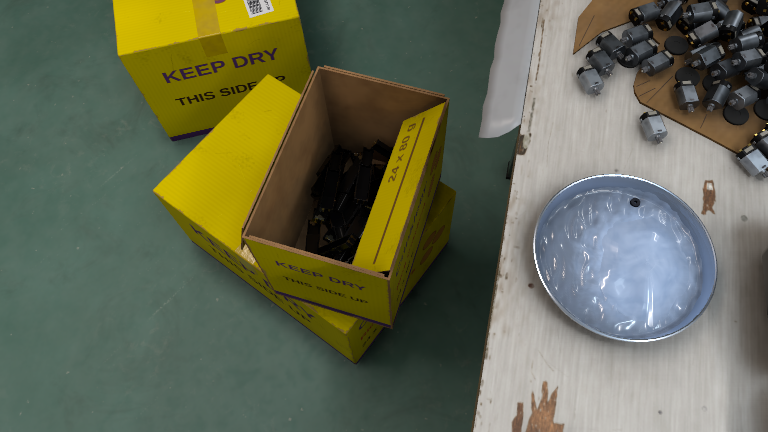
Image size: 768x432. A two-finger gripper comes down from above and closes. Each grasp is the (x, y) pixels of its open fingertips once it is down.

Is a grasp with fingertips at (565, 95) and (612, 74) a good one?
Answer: No

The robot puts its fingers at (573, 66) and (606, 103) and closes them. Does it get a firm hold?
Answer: Yes

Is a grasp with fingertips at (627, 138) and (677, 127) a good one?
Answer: Yes

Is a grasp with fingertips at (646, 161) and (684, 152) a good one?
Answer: No

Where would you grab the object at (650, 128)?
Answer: [[632, 135], [672, 128]]

